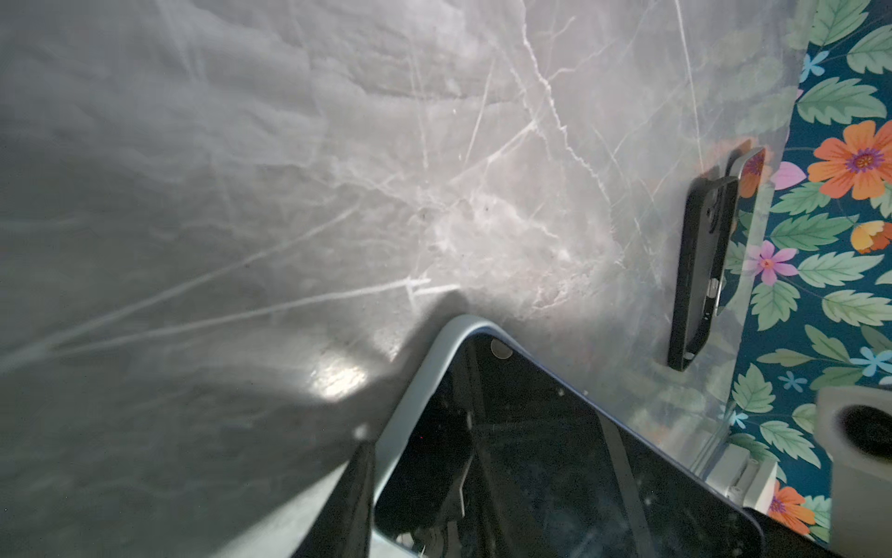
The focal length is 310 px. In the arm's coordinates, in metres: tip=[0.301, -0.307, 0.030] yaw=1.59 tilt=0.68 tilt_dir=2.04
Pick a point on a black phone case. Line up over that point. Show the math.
Black phone case: pixel (711, 208)
Spot straight below the gripper: (417, 454)
Gap right in the picture ≈ 0.283 m
Gap up in the picture ≈ 0.076 m
Picture right, in the arm's axes = (cos(yaw), sin(yaw)) = (cos(1.59), sin(1.59)) = (-0.019, 1.000)
Picture up, in the arm's axes = (-sin(yaw), cos(yaw)) = (-1.000, -0.019)
Move = gap right × picture right + gap up × picture up = 0.283 × (-0.019, 1.000) + 0.076 × (-1.000, -0.019) = (-0.081, 0.282) m
Goal = tip + move = (0.301, -0.307) + (-0.081, 0.282) = (0.220, -0.025) m
Length of the move = √((-0.081)² + 0.282²) = 0.293 m
Lined up already (within 0.02 m)? 0.293 ≥ 0.02, so no
